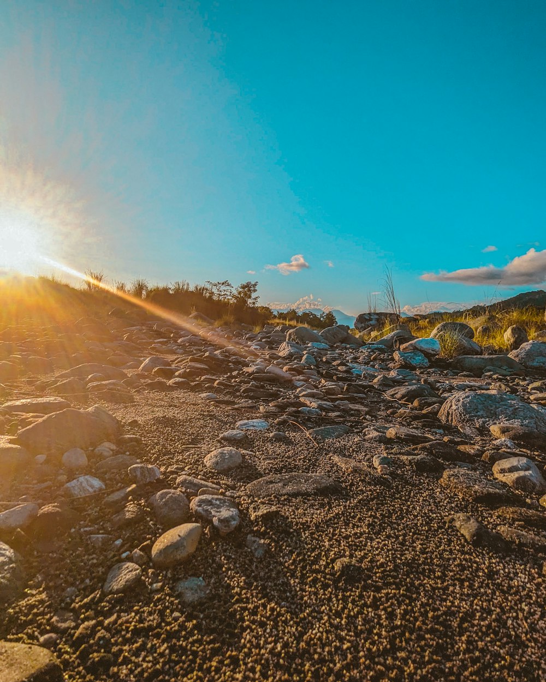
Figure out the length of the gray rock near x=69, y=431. 244 mm.
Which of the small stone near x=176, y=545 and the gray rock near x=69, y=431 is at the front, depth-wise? The small stone.
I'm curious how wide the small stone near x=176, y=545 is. 53 mm.
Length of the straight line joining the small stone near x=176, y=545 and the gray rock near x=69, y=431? 469 mm.
